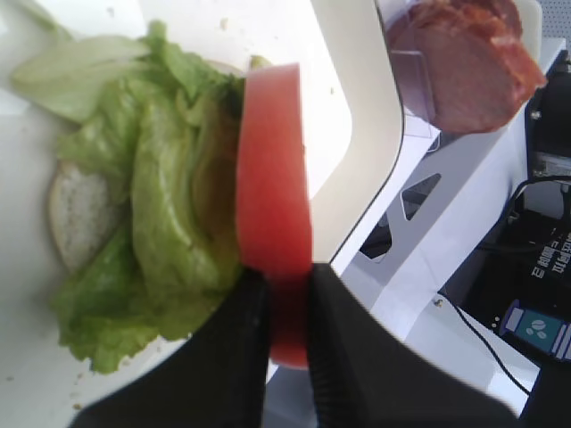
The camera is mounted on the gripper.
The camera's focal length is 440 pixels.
Q: Let's figure out how wide the tomato slice is. Roughly is fine. Write numbers in words.
A: seventeen millimetres
Q: Measure longest side of the tomato slice. Roughly is fine. Write numbers in words.
A: eighty millimetres
